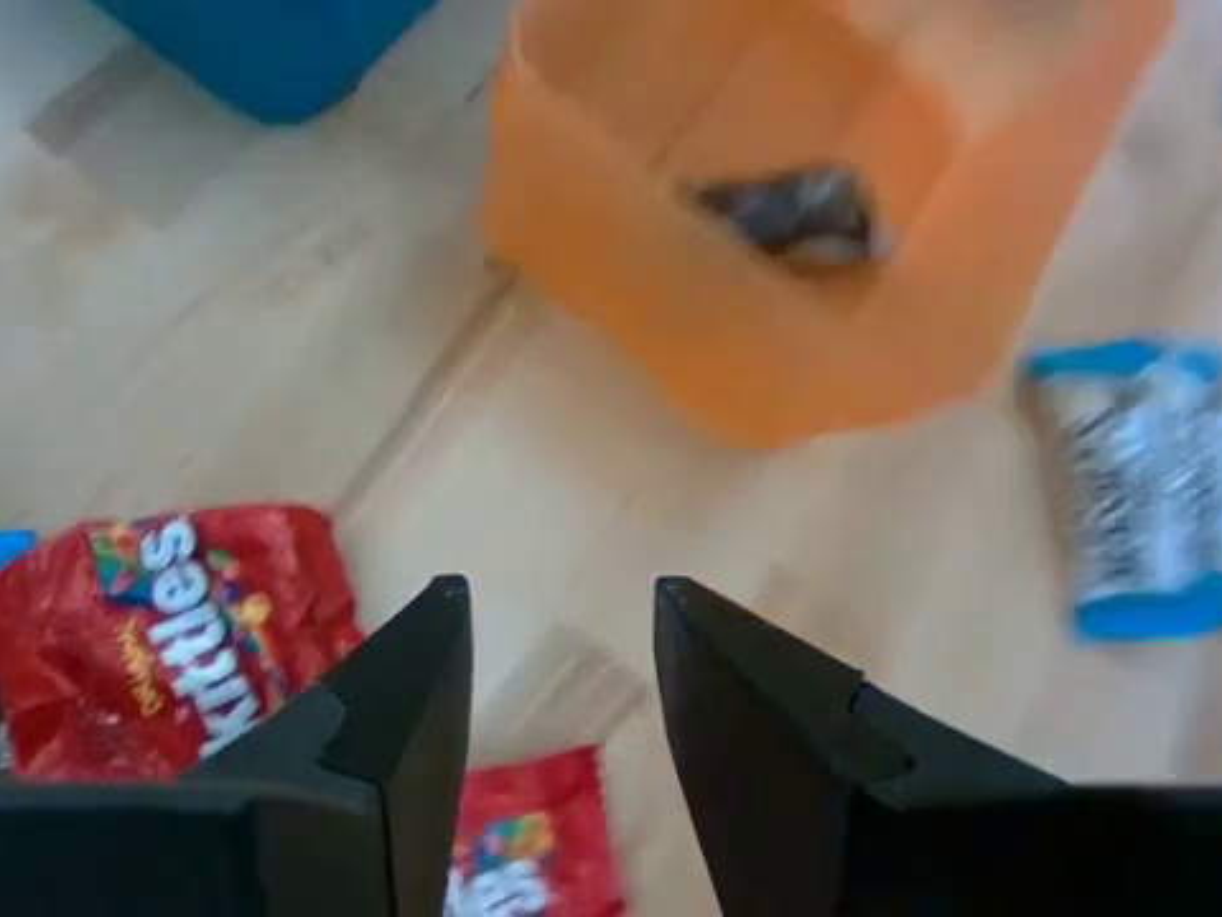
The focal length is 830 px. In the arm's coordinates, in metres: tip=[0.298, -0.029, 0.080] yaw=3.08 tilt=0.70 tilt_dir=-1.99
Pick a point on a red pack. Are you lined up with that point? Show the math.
Red pack: at (169, 620)
Going straight down, the gripper lands at: (429, 660)
Error right in the picture: about -0.056 m
Error up in the picture: about 0.006 m
Picture right, in the arm's axes = (cos(yaw), sin(yaw)) = (cos(3.08), sin(3.08)) = (-0.998, 0.062)
Picture up, in the arm's axes = (-sin(yaw), cos(yaw)) = (-0.062, -0.998)
Move = error right * picture right + error up * picture up = -0.056 * (-0.998, 0.062) + 0.006 * (-0.062, -0.998) = (0.056, -0.009) m
New position = tip + move = (0.298, -0.029) + (0.056, -0.009) = (0.354, -0.038) m
Distance to move = sqrt(0.056^2 + (-0.009)^2) = 0.057 m
Lined up (within 0.02 m)? 0.057 >= 0.02, so no
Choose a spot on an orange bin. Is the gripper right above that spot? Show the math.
Orange bin: at (663, 92)
Going straight down, the gripper lands at: (429, 660)
Error right in the picture: about 0.070 m
Error up in the picture: about 0.172 m
Picture right, in the arm's axes = (cos(yaw), sin(yaw)) = (cos(3.08), sin(3.08)) = (-0.998, 0.062)
Picture up, in the arm's axes = (-sin(yaw), cos(yaw)) = (-0.062, -0.998)
Move = error right * picture right + error up * picture up = 0.070 * (-0.998, 0.062) + 0.172 * (-0.062, -0.998) = (-0.081, -0.167) m
New position = tip + move = (0.298, -0.029) + (-0.081, -0.167) = (0.217, -0.196) m
Distance to move = sqrt((-0.081)^2 + (-0.167)^2) = 0.186 m
Lined up (within 0.02 m)? 0.186 >= 0.02, so no
